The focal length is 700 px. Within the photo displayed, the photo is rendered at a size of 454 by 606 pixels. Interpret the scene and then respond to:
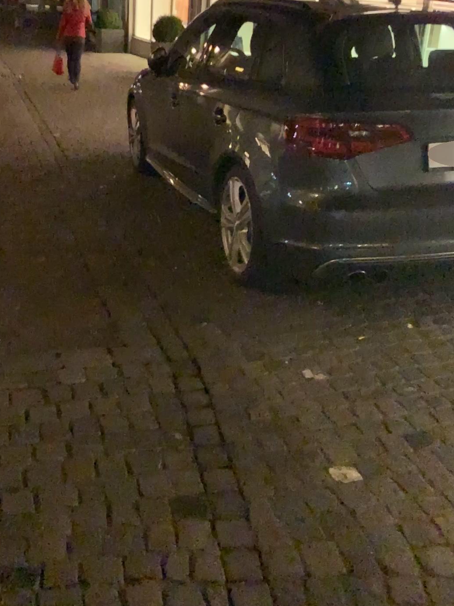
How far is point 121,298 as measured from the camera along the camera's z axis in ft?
11.0

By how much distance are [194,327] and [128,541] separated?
4.37 ft

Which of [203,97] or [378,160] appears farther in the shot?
[203,97]

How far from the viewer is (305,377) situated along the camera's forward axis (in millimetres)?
2757

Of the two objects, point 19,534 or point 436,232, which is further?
point 436,232

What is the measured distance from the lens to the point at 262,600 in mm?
1748

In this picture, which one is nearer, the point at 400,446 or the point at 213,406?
the point at 400,446

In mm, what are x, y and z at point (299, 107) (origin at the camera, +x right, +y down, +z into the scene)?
(315, -852, 3014)

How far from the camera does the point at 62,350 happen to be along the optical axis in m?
2.81

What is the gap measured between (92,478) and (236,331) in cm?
116

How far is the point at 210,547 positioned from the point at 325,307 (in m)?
1.67

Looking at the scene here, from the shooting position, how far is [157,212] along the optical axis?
4.76 m

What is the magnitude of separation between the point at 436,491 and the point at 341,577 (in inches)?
19.2

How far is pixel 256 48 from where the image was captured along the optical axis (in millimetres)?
3530

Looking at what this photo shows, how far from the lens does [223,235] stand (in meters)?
3.78

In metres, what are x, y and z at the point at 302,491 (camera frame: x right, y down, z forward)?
(0.22, 0.56, 2.13)

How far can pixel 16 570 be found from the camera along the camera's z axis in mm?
1751

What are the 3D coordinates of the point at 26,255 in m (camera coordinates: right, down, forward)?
(-1.10, -0.26, 3.78)

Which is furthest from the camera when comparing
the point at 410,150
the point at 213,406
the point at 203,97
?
the point at 203,97

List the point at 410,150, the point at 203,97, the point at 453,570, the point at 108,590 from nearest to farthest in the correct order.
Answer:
the point at 108,590, the point at 453,570, the point at 410,150, the point at 203,97

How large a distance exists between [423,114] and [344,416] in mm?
1304

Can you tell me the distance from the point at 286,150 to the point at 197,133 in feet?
3.93

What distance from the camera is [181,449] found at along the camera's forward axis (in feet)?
7.54
